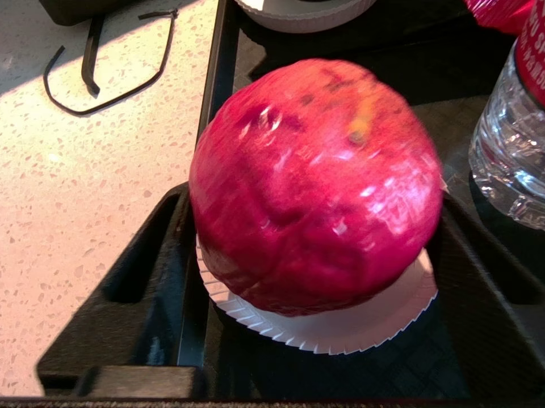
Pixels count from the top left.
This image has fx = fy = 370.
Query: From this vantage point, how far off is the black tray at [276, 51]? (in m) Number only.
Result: 0.245
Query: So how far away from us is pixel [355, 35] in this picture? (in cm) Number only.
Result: 23.4
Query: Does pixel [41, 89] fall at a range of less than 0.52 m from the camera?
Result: Yes.
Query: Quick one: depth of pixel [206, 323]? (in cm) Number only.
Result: 17.6
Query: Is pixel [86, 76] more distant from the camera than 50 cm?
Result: No.
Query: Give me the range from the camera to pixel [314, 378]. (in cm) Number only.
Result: 15.8
